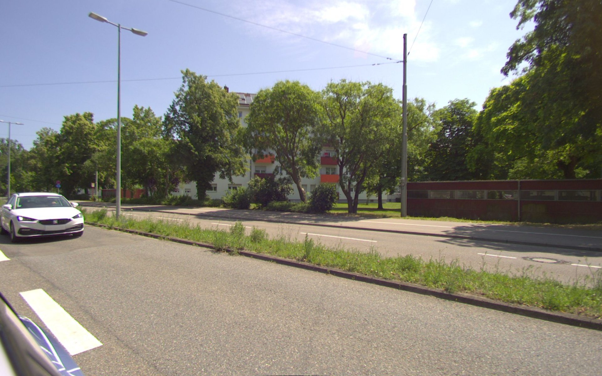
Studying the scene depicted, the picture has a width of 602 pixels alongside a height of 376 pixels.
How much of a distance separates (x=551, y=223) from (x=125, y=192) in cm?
5425

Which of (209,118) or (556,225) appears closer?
(556,225)

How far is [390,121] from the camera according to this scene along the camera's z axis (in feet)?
62.0

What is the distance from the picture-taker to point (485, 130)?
83.5ft

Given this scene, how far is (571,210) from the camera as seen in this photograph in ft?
50.1

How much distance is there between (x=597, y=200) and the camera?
48.2 feet

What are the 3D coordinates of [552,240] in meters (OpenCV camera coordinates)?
(7.48, 1.52, 9.11)

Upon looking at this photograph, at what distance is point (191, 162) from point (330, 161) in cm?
2356

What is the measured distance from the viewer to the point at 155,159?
4068cm

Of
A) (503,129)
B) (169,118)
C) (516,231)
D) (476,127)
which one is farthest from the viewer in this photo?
(169,118)

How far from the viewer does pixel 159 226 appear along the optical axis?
1014cm

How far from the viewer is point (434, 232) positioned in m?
10.4

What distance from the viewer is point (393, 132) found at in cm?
1955

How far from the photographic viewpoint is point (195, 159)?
3304cm

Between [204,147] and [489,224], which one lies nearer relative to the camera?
[489,224]

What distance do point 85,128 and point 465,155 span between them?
66012mm

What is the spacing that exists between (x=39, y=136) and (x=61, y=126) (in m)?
11.6

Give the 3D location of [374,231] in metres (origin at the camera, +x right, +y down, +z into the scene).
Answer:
(2.69, 1.47, 10.73)

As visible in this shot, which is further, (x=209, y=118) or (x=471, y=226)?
(x=209, y=118)

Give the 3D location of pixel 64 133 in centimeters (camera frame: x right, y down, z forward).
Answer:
(-4773, -1065, 6434)

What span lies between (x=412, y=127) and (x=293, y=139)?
8667mm

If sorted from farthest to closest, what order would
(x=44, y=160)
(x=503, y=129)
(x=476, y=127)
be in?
(x=44, y=160) > (x=476, y=127) > (x=503, y=129)

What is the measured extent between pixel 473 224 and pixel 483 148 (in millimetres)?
16639
